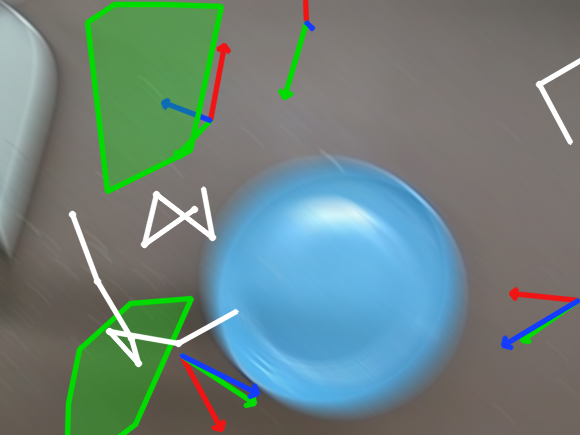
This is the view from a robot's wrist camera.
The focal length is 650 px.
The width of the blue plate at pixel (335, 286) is 20 cm.
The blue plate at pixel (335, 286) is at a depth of 54 cm.
